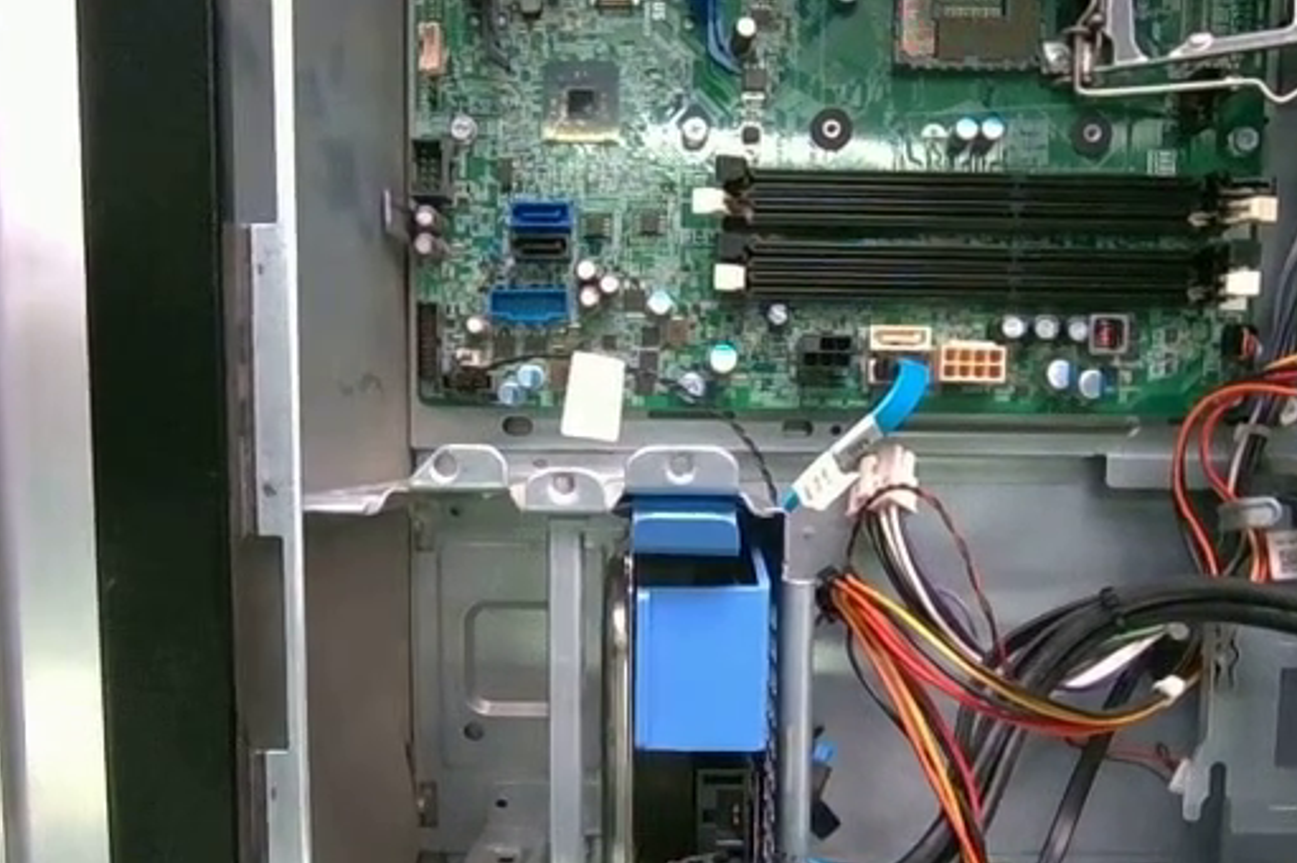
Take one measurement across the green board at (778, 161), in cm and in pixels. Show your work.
Real span: about 23.7 cm
Edges: (445, 159), (1259, 165)
Apparent span = sqrt((1259 - 445)^2 + (165 - 159)^2) = 814 px
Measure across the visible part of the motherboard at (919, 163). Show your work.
Real span: about 24.7 cm
Edges: (412, 163), (1262, 163)
Apparent span = 1262 - 412 = 850 px
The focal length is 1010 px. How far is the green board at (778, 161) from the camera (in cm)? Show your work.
Distance from the camera = focal length * real span / apparent span = 1010 * 23.7 / 814 = 29.4 cm
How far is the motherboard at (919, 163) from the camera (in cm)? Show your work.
Distance from the camera = focal length * real span / apparent span = 1010 * 24.7 / 850 = 29.3 cm
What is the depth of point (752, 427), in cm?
30.3
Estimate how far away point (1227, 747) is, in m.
0.261
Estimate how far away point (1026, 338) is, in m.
0.290
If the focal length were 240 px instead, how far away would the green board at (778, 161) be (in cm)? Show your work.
Distance from the camera = focal length * real span / apparent span = 240 * 23.7 / 814 = 7.0 cm
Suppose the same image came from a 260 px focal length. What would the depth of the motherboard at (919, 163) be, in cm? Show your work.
Distance from the camera = focal length * real span / apparent span = 260 * 24.7 / 850 = 7.6 cm
